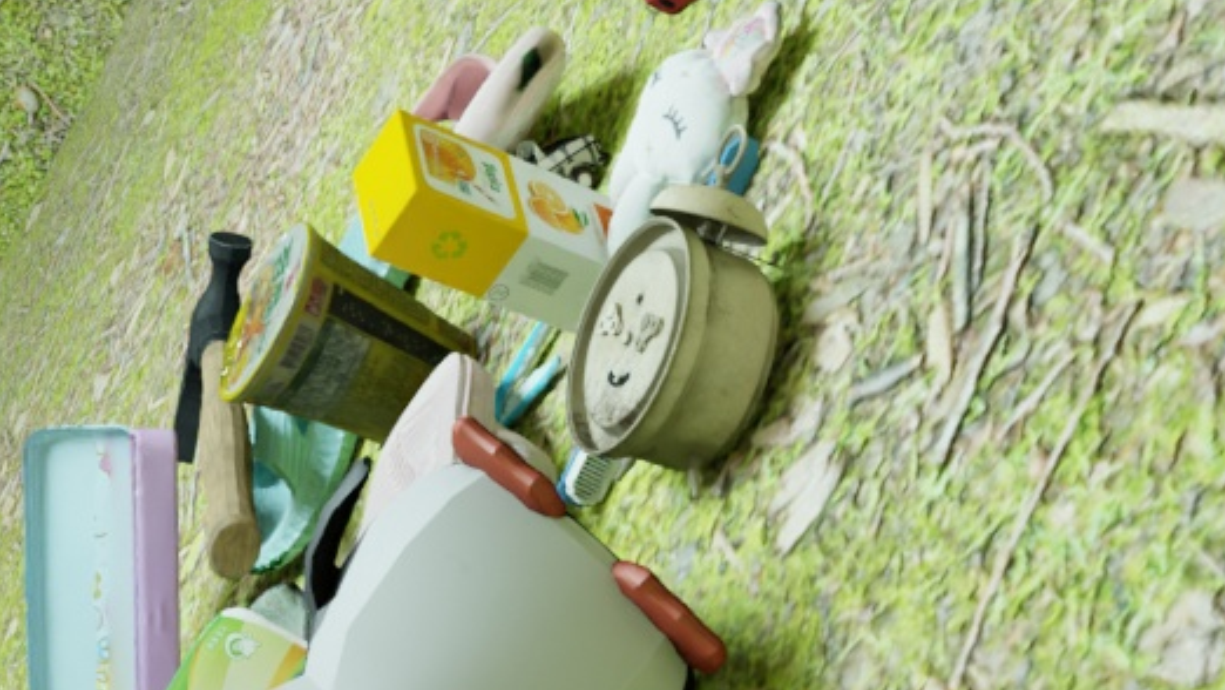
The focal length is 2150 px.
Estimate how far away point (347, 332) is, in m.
1.043
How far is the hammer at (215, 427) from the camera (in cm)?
119.0
